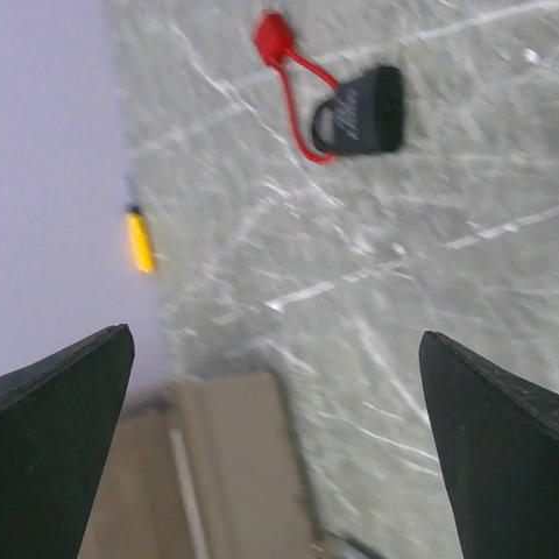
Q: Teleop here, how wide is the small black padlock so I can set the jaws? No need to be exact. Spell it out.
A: five centimetres
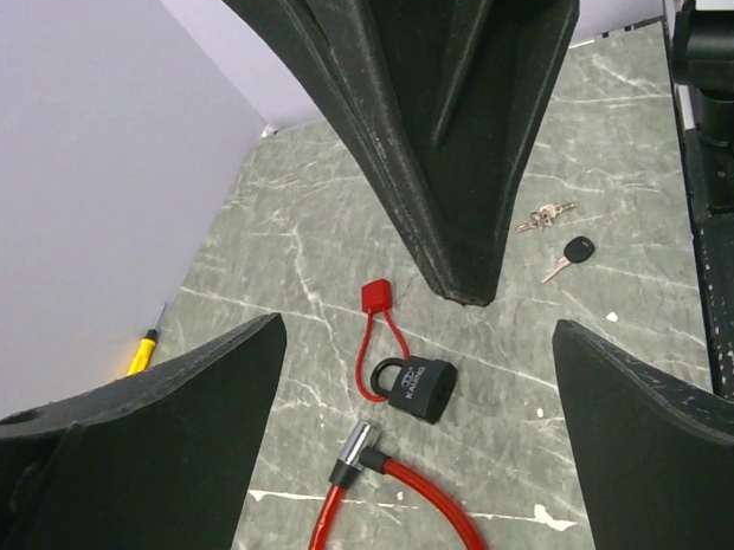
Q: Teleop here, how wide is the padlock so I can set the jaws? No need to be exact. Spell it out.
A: five centimetres
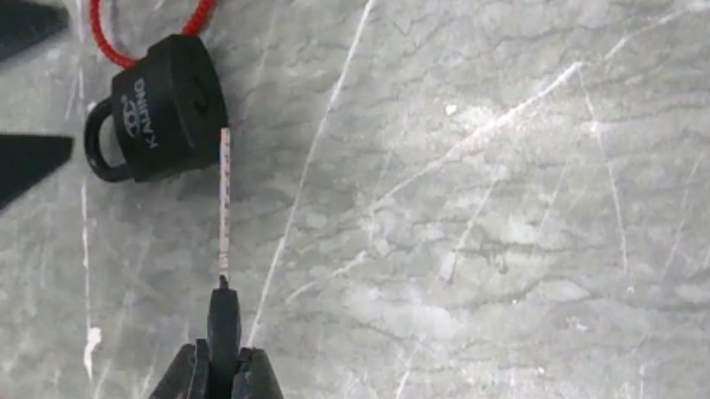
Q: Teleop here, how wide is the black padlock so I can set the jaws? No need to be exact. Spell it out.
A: five centimetres
